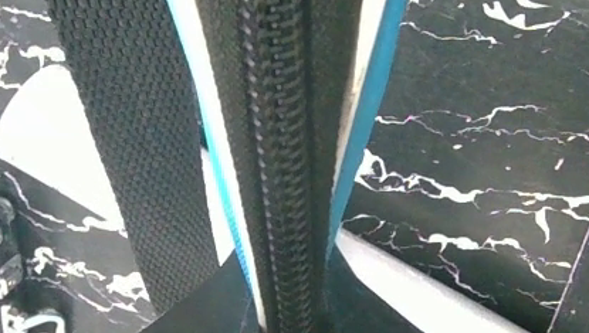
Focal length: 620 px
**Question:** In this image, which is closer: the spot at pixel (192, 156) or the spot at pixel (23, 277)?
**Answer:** the spot at pixel (192, 156)

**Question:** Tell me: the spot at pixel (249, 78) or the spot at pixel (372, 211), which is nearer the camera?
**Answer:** the spot at pixel (249, 78)

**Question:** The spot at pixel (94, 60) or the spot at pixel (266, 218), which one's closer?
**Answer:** the spot at pixel (266, 218)

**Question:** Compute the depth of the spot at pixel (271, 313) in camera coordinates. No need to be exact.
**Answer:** 88 mm

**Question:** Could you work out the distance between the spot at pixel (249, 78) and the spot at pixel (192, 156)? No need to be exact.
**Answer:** 52 mm

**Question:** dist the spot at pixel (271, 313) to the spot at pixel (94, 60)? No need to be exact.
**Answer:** 53 mm

